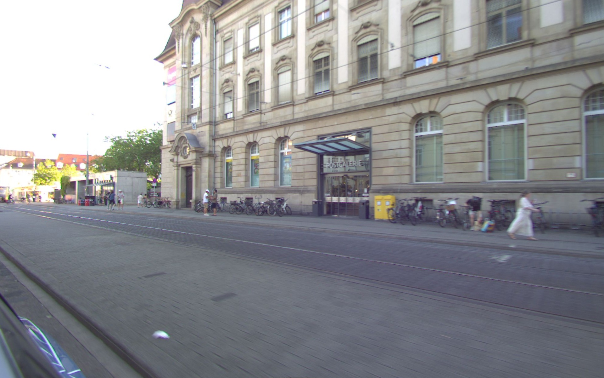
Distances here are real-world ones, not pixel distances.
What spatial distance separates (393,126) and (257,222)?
29.0 feet

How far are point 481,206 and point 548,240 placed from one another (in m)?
2.79

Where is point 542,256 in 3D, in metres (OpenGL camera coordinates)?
(5.69, -1.55, -7.27)

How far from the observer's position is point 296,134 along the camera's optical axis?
70.9ft

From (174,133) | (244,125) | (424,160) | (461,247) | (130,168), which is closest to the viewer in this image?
(461,247)

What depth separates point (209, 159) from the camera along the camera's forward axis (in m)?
27.7

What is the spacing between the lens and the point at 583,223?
11328 millimetres

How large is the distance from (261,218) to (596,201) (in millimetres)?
15463

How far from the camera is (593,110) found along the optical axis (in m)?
12.2

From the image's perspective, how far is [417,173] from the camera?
16874 mm

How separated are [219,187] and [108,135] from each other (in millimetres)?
40359

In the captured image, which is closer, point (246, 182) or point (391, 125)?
point (391, 125)

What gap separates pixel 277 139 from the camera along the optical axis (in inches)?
905

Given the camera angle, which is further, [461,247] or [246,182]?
[246,182]

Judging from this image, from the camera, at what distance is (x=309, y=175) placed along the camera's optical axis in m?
20.8

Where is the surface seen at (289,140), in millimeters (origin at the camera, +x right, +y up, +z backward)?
(-534, 3324, -22715)

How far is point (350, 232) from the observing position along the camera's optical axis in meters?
11.4

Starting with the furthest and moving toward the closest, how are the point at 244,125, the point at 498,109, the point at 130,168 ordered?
1. the point at 130,168
2. the point at 244,125
3. the point at 498,109

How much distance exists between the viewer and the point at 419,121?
16.6 m

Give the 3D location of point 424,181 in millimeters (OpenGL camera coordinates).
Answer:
(6744, 344, -16670)

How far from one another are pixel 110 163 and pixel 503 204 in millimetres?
58896

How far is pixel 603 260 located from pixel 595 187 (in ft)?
21.7

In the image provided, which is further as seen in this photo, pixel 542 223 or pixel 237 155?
pixel 237 155
